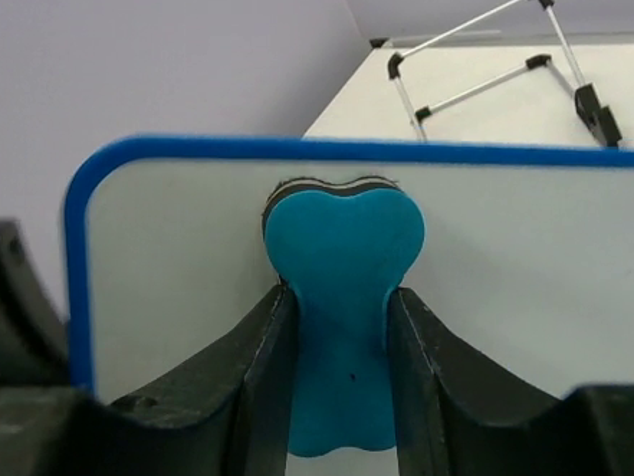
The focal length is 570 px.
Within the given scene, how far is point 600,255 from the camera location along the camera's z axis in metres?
0.167

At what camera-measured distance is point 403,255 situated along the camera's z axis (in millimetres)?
135

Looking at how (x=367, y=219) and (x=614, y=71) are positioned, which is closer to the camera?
(x=367, y=219)

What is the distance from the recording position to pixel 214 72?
2.220ft

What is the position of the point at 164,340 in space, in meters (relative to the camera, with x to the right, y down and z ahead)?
(-0.041, 0.028, 0.157)

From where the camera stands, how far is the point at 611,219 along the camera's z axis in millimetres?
166

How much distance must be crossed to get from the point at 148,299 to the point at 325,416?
0.184 ft

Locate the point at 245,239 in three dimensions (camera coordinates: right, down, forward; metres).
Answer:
(-0.019, 0.000, 0.152)

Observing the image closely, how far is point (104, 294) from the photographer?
15.2 cm

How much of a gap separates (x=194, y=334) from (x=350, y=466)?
65mm

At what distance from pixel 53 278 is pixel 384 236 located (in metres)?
0.553

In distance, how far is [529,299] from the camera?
6.51 inches

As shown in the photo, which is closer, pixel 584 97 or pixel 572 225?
pixel 572 225

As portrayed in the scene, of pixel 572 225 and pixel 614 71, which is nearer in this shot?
pixel 572 225

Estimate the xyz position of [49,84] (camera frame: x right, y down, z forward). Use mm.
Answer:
(-261, -151, 558)

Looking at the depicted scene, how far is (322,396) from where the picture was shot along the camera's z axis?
0.472 ft

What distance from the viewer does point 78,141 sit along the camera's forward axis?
1.932 feet

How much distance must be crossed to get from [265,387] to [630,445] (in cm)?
7.1

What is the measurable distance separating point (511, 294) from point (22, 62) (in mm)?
534

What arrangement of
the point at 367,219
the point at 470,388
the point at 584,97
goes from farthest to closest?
1. the point at 584,97
2. the point at 367,219
3. the point at 470,388

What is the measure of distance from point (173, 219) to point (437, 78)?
570mm

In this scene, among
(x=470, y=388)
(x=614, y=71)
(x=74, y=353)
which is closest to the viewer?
(x=470, y=388)

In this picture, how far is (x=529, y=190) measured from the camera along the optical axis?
16.1 cm
